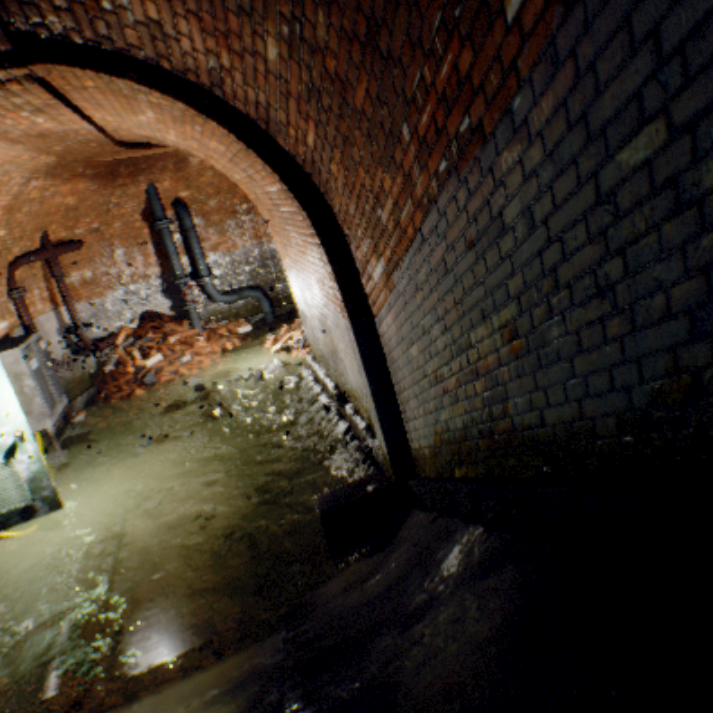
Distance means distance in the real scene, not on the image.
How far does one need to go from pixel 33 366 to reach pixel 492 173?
8952mm

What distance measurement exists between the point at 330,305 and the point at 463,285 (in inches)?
158

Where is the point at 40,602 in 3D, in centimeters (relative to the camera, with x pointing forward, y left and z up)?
(660, 317, -246)

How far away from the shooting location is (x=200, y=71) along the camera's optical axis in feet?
13.1

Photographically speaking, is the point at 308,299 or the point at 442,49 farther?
the point at 308,299

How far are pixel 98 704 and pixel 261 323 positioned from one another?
9479 millimetres

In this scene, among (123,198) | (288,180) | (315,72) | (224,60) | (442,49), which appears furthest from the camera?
(123,198)

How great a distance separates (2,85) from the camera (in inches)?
161

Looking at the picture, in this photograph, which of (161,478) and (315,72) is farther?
(161,478)

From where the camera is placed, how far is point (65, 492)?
887cm

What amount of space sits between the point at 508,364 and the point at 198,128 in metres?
4.36

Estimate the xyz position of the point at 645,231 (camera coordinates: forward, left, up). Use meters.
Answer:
(1.55, -0.84, 0.36)

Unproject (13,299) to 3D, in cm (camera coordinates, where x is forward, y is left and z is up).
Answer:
(1043, 572, 103)

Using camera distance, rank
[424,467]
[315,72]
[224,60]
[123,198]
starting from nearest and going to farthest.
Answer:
[315,72]
[224,60]
[424,467]
[123,198]

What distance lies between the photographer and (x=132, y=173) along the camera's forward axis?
11.9m

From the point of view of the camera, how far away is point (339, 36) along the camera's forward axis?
290 centimetres

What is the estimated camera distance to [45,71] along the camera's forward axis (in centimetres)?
406

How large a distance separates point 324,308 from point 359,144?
391 centimetres

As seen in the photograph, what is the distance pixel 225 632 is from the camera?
220 inches

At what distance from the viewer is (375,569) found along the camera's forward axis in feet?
15.0

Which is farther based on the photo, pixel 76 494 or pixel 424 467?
pixel 76 494

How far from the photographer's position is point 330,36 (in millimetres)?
2958

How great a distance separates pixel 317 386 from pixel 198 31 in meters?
6.40
